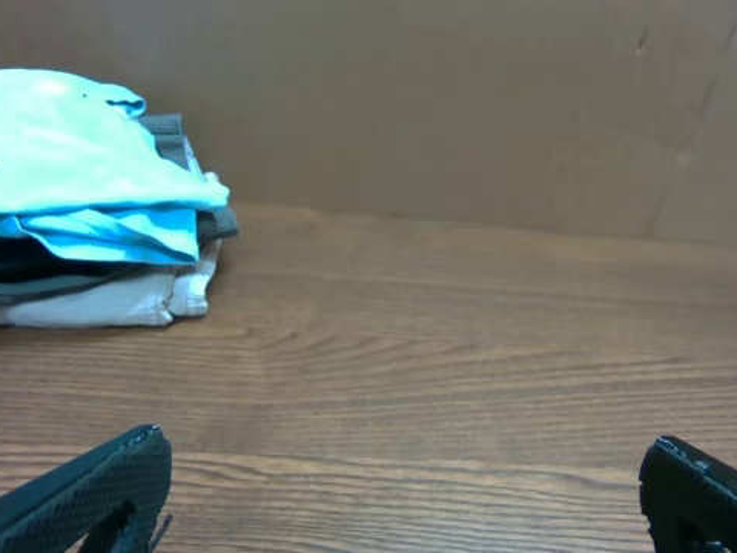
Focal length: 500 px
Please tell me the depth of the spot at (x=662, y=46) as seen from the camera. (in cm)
50.4
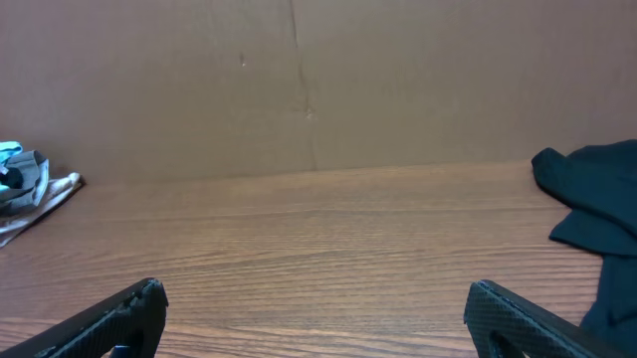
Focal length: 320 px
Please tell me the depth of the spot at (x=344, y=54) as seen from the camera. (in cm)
54.1
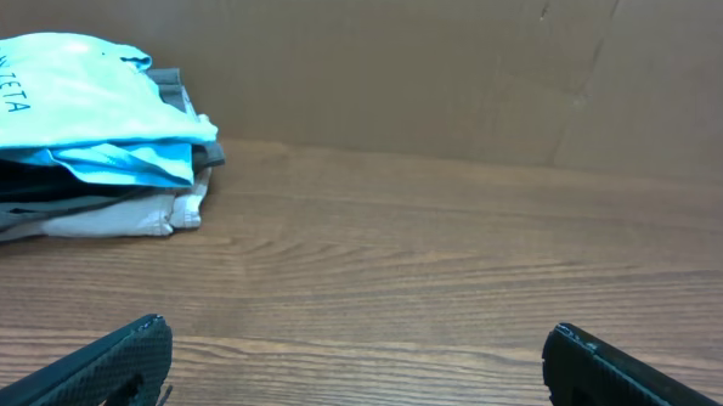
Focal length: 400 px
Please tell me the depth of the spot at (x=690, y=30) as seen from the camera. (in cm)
54.5
